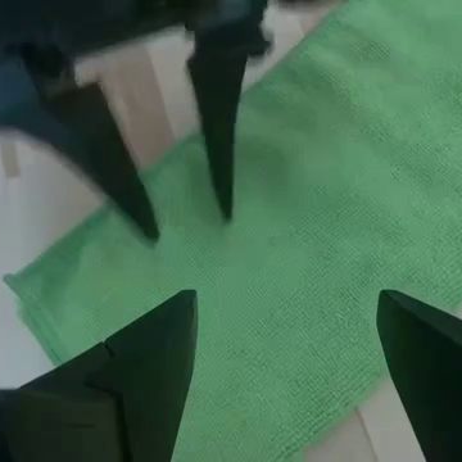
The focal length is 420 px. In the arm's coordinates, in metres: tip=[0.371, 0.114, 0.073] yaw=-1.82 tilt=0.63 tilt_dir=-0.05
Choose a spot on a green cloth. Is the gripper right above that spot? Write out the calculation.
Green cloth: at (430, 126)
Spot straight below the gripper: (297, 318)
Gap right in the image ≈ 0.069 m
Gap up in the image ≈ 0.094 m
Image right, in the arm's axes = (cos(yaw), sin(yaw)) = (cos(-1.82), sin(-1.82)) = (-0.247, -0.969)
Image up, in the arm's axes = (-sin(yaw), cos(yaw)) = (0.969, -0.247)
Move = gap right × image right + gap up × image up = 0.069 × (-0.247, -0.969) + 0.094 × (0.969, -0.247) = (0.074, -0.090) m
Target = tip + move = (0.371, 0.114) + (0.074, -0.090) = (0.445, 0.024) m
Distance to move = √(0.074² + (-0.090)²) = 0.117 m
Lined up (within 0.02 m)? 0.117 ≥ 0.02, so no
